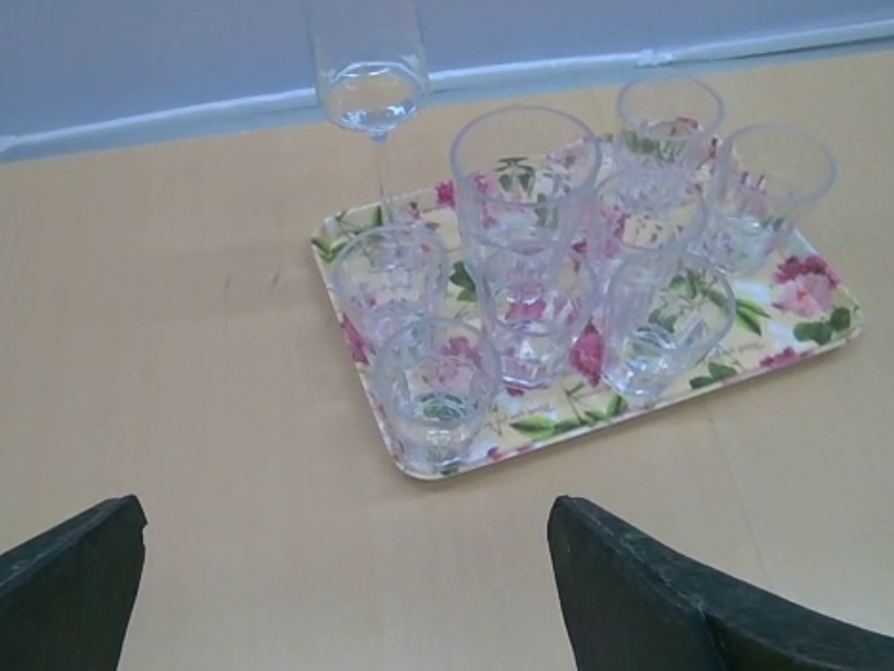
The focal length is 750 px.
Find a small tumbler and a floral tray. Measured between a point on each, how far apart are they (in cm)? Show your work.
Small tumbler: pixel (435, 370), depth ~ 45.7 cm
Floral tray: pixel (799, 313), depth ~ 45.6 cm
Offset in the image plane ~ 22.8 cm
Depth offset = 45.7 - 45.6 = 0.1 cm
Total distance = sqrt(offset in the image plane**2 + depth offset**2) = sqrt(22.8**2 + 0.1**2) = 22.8 cm
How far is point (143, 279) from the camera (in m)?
0.52
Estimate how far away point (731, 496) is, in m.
0.41
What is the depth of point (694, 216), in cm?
49.6
